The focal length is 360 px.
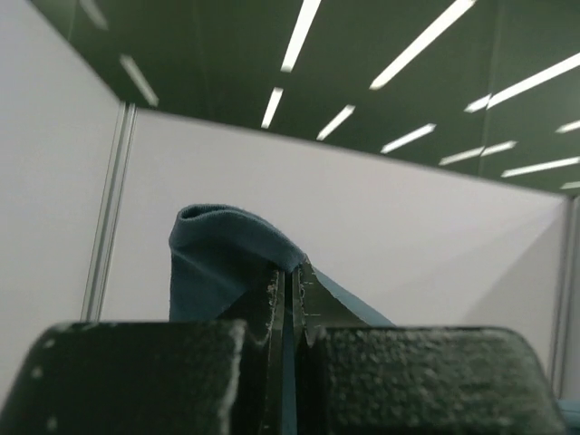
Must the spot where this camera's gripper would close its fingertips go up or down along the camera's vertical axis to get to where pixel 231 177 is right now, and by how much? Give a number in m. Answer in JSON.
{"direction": "up", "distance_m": 0.110}

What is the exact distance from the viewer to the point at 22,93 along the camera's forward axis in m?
0.490

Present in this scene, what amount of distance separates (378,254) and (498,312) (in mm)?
367

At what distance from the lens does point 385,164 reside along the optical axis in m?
0.868

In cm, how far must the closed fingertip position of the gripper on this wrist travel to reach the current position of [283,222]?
67.8

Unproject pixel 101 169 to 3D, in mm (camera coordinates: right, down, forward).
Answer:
(-394, -99, 735)

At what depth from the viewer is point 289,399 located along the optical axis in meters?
0.094

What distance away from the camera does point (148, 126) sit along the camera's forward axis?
786 mm

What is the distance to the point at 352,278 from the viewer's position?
84.9cm

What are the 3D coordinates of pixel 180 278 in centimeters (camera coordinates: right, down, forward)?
(-4.1, 2.3, 13.3)

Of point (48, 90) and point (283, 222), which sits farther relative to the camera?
point (283, 222)

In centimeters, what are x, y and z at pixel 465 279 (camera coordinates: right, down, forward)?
(45.3, 16.0, 88.8)

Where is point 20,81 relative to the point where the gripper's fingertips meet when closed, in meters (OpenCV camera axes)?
(-0.370, -0.206, 0.336)

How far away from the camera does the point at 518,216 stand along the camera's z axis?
36.15 inches

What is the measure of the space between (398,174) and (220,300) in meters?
0.811

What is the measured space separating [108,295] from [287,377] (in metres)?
0.790

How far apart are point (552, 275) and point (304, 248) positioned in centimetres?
68.7

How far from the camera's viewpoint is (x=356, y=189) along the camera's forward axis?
0.855 metres

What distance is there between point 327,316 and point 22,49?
0.607 metres

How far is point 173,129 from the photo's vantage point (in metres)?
0.795

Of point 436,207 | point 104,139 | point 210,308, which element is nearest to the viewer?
point 210,308

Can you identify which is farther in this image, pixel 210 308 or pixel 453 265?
pixel 453 265

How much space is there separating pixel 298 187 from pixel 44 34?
536 millimetres

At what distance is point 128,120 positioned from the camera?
77.3cm

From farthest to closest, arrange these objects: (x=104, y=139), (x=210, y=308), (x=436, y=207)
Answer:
(x=436, y=207), (x=104, y=139), (x=210, y=308)

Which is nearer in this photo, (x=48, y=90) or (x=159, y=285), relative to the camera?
(x=48, y=90)

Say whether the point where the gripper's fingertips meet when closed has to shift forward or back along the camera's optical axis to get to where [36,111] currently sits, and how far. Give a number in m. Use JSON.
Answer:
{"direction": "forward", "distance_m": 0.373}
